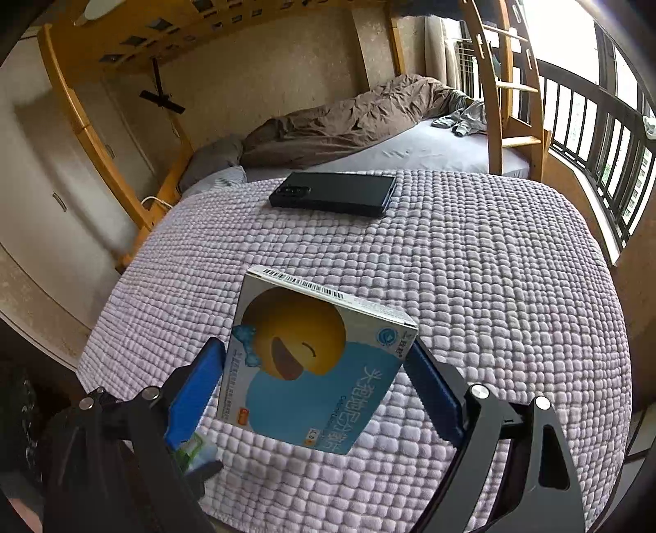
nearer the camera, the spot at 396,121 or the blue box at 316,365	the blue box at 316,365
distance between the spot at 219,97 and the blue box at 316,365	91 in
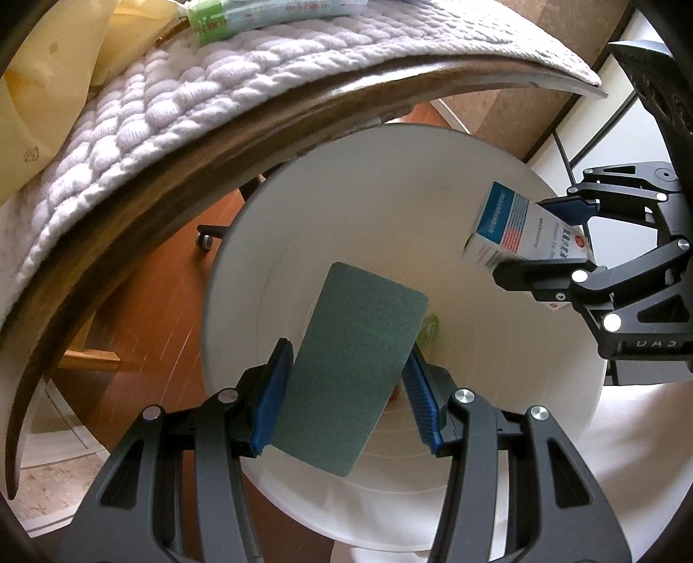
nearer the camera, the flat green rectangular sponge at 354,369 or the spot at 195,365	the flat green rectangular sponge at 354,369
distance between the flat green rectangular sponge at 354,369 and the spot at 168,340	38 in
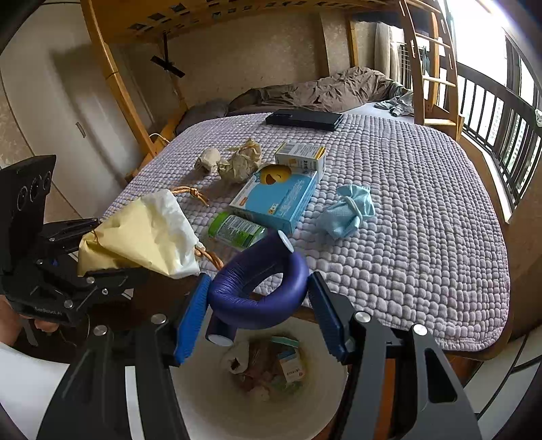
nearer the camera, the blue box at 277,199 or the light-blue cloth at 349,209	the light-blue cloth
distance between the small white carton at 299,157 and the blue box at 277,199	2 in
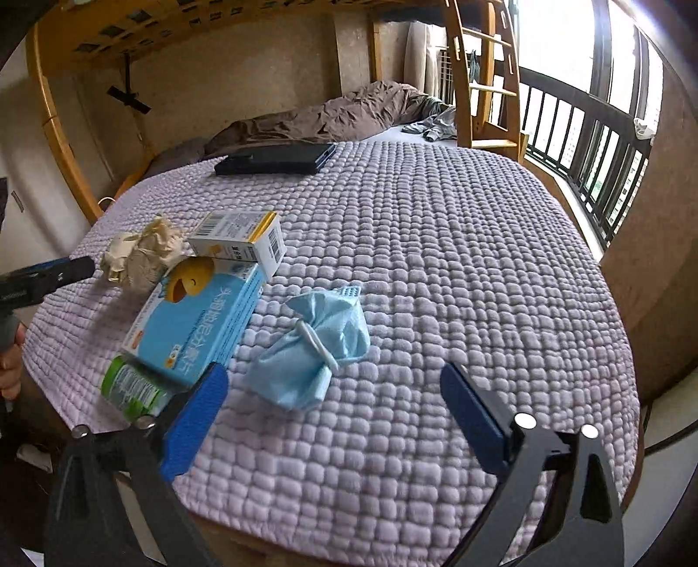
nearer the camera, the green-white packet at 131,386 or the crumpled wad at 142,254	the green-white packet
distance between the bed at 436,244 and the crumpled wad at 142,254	8 in
